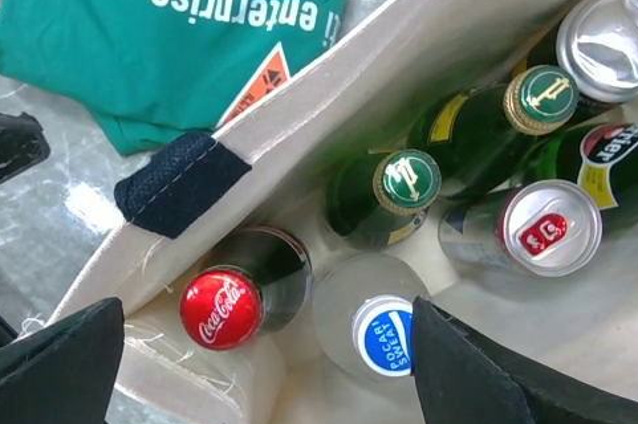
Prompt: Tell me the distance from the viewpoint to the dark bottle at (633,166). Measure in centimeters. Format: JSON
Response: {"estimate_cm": 26.9}

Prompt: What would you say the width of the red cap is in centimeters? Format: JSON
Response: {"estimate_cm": 2.6}

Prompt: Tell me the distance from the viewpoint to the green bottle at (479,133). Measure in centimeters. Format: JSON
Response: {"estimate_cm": 27.2}

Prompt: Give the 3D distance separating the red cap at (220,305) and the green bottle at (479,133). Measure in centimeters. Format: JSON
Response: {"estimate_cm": 17.9}

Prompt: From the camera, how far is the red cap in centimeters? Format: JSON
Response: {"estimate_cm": 17.0}

